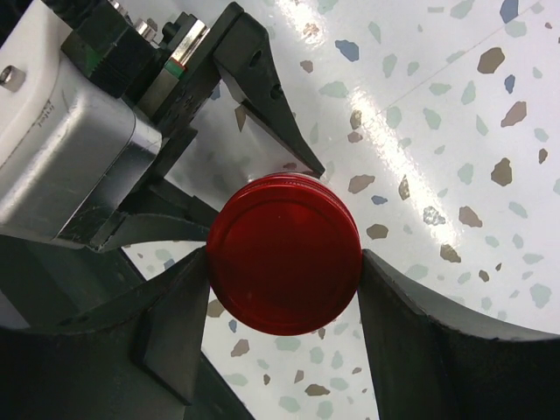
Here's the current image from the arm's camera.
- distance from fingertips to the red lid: 17 millimeters
